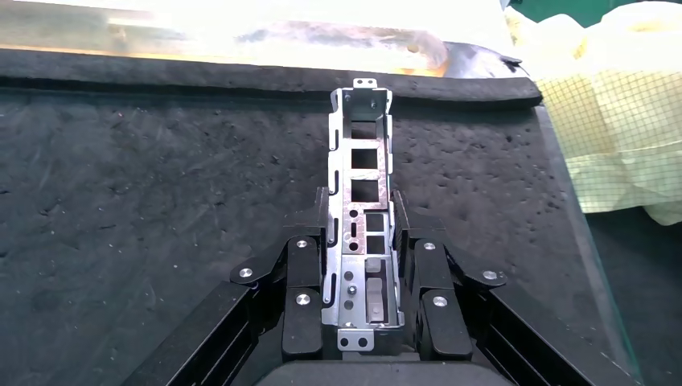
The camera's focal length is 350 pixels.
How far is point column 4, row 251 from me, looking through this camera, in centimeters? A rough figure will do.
16 cm

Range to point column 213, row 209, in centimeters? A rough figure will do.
18 cm

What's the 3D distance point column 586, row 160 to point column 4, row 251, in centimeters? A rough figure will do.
41 cm

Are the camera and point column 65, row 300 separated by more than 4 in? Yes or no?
Yes

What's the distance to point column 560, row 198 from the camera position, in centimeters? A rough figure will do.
22 cm

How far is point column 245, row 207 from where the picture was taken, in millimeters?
187 mm

